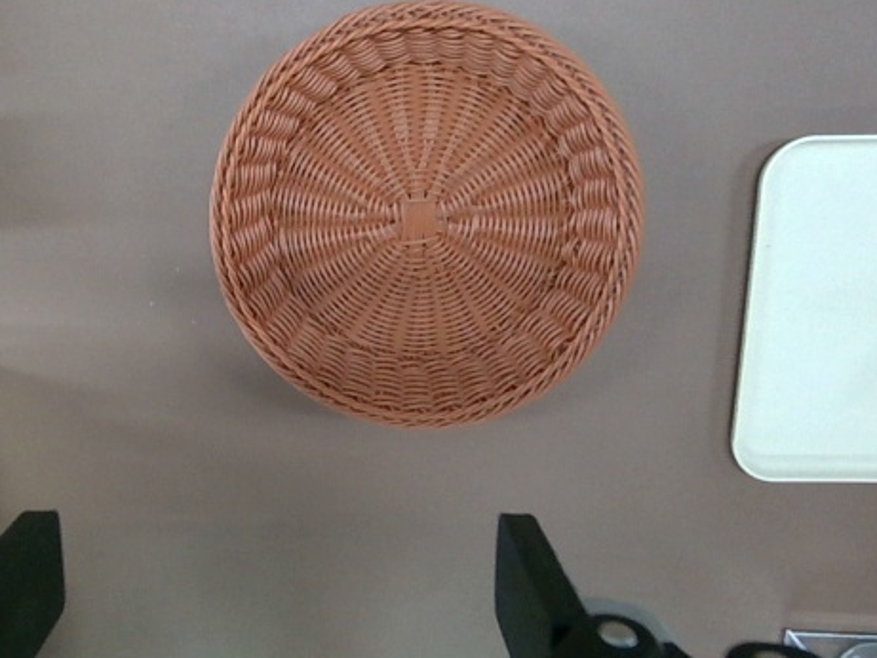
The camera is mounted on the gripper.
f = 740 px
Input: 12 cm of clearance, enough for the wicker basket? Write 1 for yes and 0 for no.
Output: 0
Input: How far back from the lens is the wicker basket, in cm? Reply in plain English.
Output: Approximately 53.3 cm.
